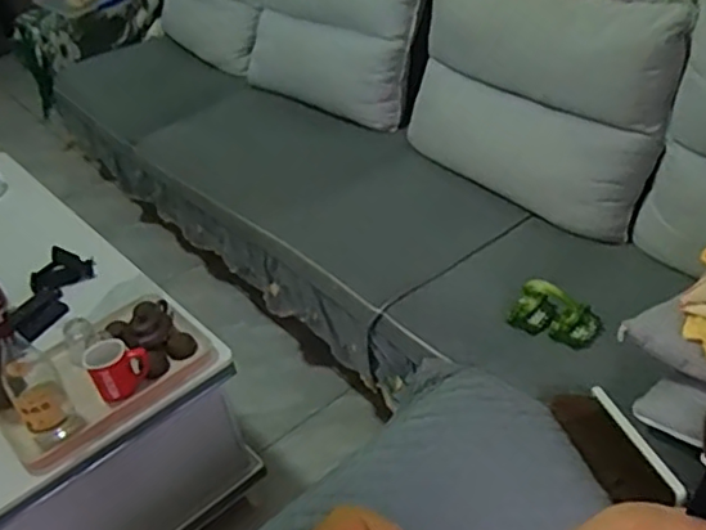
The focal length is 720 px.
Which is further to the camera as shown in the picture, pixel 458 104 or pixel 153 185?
pixel 153 185

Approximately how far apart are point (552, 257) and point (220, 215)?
925 mm

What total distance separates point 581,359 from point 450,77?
97.8 centimetres

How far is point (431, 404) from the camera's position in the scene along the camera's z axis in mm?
1372

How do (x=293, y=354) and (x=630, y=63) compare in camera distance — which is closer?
(x=630, y=63)

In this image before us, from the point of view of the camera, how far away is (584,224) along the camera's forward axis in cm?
172.3

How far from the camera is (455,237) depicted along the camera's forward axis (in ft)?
6.924

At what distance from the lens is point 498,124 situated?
1.959 m

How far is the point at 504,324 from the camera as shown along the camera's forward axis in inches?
60.98

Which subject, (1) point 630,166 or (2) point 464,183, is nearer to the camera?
(1) point 630,166

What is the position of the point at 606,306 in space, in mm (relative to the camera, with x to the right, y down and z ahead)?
(542, 89, 1548)

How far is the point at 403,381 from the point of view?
1.584 m

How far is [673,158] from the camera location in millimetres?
1594

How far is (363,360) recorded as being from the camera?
1.734 m

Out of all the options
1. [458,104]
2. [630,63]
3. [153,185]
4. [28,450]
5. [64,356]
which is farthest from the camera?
[153,185]

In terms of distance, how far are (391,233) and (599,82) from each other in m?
0.709

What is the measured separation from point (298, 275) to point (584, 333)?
707mm

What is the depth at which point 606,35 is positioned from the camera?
66.01 inches

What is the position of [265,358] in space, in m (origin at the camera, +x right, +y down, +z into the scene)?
(-0.263, 0.281, 2.180)

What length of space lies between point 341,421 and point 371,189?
66.6 cm

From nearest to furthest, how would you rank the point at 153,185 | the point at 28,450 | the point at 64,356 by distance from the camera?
1. the point at 28,450
2. the point at 64,356
3. the point at 153,185

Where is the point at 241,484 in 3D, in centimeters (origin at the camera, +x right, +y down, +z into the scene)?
(-25.7, 50.4, 166.4)

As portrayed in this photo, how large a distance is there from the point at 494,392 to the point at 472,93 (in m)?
0.993
